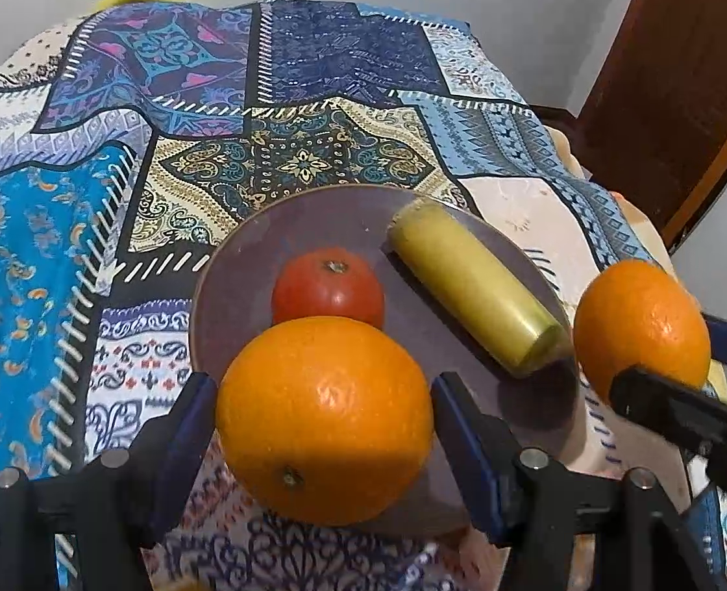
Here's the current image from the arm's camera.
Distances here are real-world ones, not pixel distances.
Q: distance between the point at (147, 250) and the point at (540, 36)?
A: approx 75.0 in
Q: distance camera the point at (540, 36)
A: Maybe 55.3 in.
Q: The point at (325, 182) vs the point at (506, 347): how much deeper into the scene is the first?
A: Close to 3.9 in.
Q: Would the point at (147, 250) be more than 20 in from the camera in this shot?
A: nope
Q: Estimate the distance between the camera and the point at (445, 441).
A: Maybe 4.0 in.
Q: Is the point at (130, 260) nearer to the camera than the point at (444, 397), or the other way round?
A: The point at (444, 397) is nearer.
